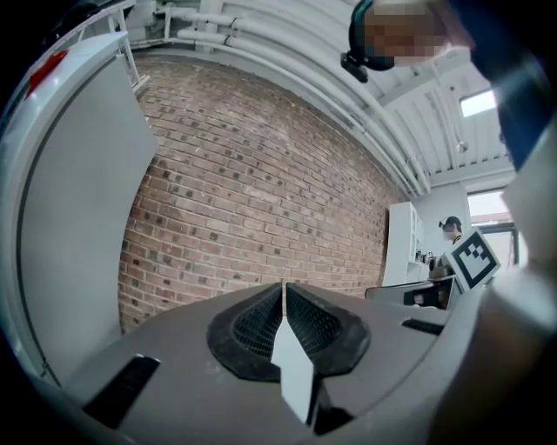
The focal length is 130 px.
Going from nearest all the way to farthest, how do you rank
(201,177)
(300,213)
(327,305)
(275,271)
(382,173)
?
(327,305)
(201,177)
(275,271)
(300,213)
(382,173)

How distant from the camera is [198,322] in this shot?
50 millimetres

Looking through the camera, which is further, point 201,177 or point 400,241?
point 400,241

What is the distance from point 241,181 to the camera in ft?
2.259

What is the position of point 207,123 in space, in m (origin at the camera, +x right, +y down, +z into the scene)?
(-0.436, -0.582, 0.618)

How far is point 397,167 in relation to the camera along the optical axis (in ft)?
4.720

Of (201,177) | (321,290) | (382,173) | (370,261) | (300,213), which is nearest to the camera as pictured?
(321,290)

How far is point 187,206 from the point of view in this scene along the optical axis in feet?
1.854

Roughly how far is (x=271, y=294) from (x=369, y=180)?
160.4 cm

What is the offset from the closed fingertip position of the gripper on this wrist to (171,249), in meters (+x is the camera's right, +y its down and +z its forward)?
(-0.534, 0.085, 0.406)

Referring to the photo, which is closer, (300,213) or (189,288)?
(189,288)

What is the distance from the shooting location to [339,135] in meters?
1.117

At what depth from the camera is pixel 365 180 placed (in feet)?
3.974

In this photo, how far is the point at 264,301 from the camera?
81 mm

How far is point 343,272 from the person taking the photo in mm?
961

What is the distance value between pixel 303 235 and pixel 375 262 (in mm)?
997

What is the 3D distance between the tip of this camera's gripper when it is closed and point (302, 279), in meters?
0.772

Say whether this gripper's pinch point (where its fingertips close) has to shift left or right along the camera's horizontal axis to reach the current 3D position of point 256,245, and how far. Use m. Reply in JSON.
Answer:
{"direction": "left", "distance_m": 0.140}

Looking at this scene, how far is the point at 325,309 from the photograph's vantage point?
64 mm

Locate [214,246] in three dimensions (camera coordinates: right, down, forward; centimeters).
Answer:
(-32.9, 12.6, 60.7)

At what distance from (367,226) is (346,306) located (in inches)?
53.41

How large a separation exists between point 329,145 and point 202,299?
4.666 ft

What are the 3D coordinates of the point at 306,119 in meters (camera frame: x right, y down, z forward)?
(0.221, -0.868, 0.945)

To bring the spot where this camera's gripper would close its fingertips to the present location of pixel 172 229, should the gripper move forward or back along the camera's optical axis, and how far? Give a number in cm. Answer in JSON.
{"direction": "forward", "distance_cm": 41.9}

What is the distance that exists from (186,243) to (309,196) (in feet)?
2.536

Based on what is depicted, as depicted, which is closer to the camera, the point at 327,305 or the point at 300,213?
the point at 327,305

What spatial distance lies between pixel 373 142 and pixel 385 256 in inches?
53.11
